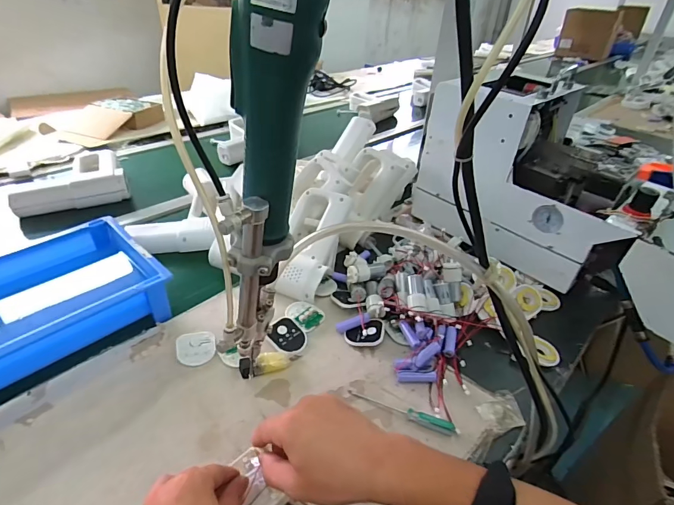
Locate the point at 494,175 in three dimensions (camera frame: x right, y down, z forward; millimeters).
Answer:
(273, -133, 690)

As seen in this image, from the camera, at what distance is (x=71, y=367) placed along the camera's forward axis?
1.701ft

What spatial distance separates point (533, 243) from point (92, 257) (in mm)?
755

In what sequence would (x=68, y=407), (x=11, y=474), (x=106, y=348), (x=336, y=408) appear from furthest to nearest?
(x=106, y=348) > (x=68, y=407) > (x=11, y=474) > (x=336, y=408)

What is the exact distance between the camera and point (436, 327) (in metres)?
0.584

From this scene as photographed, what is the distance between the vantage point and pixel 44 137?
115.1 centimetres

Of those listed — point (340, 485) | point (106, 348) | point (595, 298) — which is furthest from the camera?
point (595, 298)

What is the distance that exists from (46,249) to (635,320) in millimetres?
934

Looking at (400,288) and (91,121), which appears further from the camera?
(91,121)

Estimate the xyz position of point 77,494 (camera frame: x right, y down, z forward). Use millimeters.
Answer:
(-258, 241, 396)

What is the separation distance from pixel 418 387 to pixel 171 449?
11.86 inches

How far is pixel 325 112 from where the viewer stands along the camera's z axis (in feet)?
5.405

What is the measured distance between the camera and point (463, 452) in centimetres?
44.4

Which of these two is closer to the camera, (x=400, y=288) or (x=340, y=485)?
(x=340, y=485)

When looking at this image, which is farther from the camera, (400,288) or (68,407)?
(400,288)

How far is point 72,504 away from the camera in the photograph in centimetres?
38.8

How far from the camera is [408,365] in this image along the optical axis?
1.707ft

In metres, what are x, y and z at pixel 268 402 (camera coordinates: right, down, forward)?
(-0.082, 0.181, 0.481)

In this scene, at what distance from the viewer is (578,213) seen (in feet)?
1.979

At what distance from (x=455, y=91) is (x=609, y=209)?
0.311 m

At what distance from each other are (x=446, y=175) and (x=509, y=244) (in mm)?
171

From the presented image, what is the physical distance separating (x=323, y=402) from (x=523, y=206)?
50.9cm

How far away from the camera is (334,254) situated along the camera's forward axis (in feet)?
2.227
